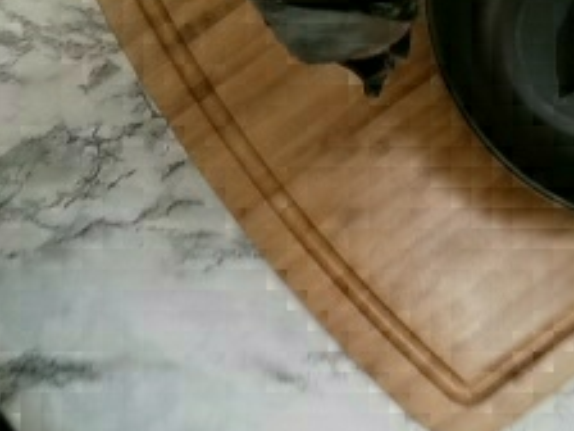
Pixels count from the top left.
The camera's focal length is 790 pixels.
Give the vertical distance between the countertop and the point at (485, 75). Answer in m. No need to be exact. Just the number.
0.03
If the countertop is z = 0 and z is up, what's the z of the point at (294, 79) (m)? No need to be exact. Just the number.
0.02
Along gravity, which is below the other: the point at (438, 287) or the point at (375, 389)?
point at (375, 389)
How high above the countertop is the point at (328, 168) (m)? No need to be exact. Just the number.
0.02
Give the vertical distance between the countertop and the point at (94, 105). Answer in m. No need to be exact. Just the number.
0.00
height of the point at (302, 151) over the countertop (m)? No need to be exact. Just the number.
0.02
